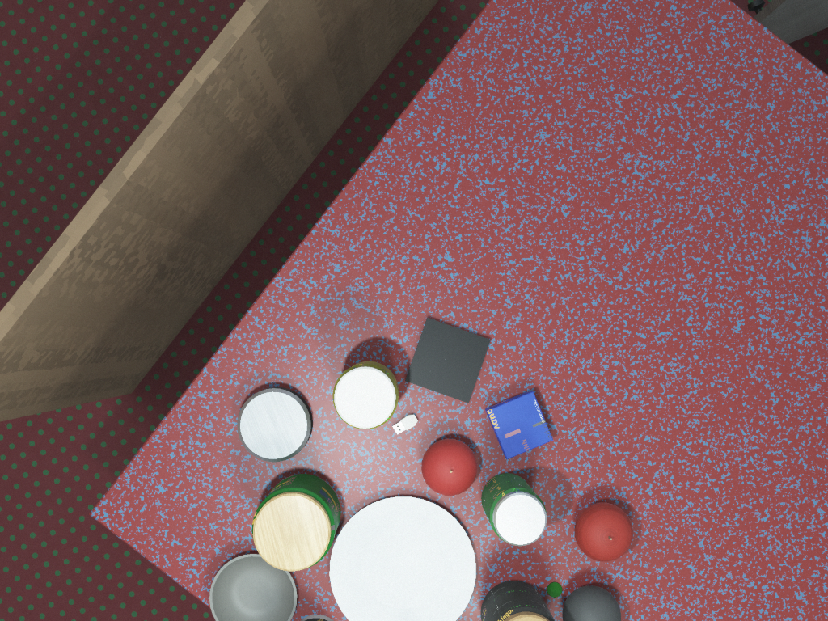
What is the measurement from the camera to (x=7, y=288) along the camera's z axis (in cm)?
193.2

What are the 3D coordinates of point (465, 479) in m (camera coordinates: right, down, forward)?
(0.058, 0.191, 1.143)

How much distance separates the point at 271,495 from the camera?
108.1cm

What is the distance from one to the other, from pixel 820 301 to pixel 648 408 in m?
0.243

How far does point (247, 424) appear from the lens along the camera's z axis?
1161 millimetres

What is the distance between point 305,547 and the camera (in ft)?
3.483

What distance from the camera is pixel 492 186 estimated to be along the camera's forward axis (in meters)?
1.207

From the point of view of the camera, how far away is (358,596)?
1183 mm

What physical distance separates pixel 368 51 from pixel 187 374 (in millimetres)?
700

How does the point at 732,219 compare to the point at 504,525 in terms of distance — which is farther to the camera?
the point at 732,219

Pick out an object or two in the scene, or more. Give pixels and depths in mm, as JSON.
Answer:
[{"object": "bowl", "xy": [252, 591], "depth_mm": 1187}, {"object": "box", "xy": [519, 424], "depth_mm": 1170}]

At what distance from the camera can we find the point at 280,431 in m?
1.161

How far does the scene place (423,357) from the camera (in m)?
1.191

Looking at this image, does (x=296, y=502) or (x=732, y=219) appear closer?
(x=296, y=502)

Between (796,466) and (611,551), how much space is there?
25.6cm

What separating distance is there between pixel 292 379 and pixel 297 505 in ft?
0.605

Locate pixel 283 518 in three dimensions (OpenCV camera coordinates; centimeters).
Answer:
(-13.7, 21.9, 106.2)
